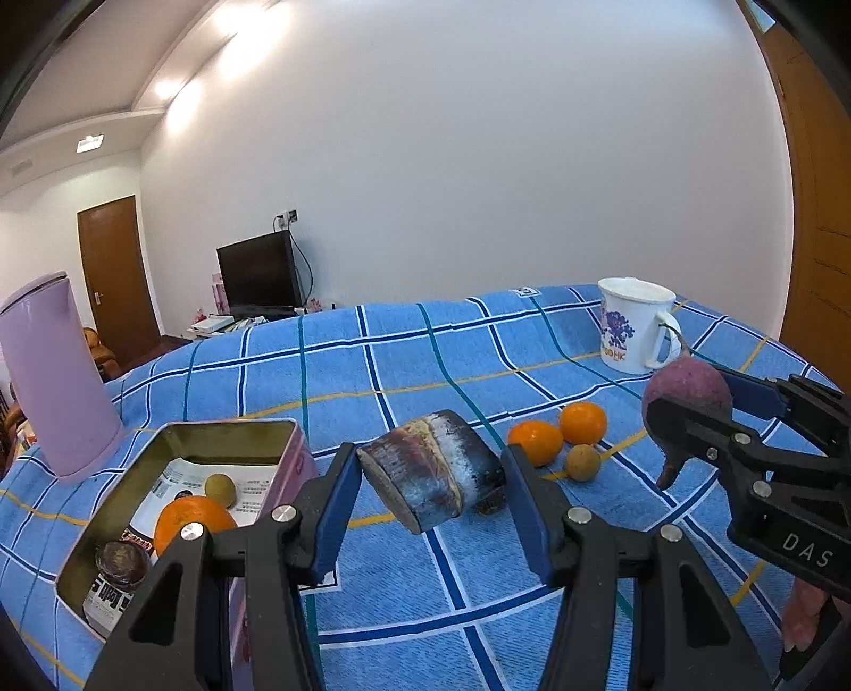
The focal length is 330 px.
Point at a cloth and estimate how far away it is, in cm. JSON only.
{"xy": [341, 372], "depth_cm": 35.6}
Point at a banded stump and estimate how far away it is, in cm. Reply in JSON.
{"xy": [434, 471], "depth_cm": 9.5}
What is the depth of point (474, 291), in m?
1.405
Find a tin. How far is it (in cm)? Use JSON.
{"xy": [298, 441], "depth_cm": 20.6}
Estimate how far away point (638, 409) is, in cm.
25.4
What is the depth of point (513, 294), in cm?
43.0
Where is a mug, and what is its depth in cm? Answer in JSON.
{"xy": [633, 325], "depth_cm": 30.4}
